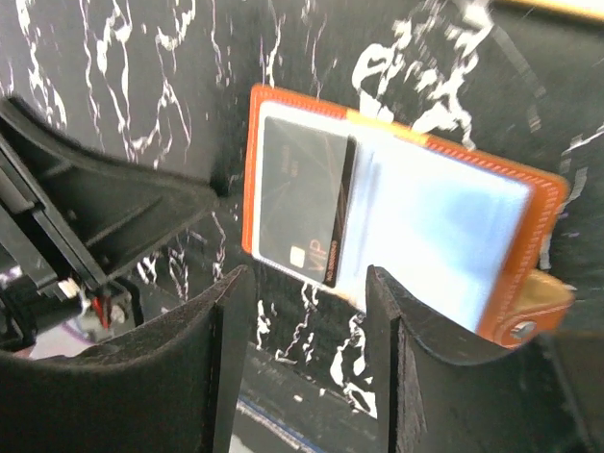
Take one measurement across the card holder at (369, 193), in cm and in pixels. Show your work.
Real size ≈ 15.4 cm
Edge pixels: (245, 174), (534, 265)
Size in the image = √((534 - 245)² + (265 - 174)²) = 303 px
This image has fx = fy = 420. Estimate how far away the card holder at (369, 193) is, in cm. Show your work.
Depth = focal length × real size / size in the image = 420 × 15.4 / 303 = 21.3 cm
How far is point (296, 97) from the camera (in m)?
0.21
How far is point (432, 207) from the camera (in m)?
0.18
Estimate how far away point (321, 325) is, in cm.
26.4
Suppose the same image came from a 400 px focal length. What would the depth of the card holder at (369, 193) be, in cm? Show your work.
Depth = focal length × real size / size in the image = 400 × 15.4 / 303 = 20.3 cm
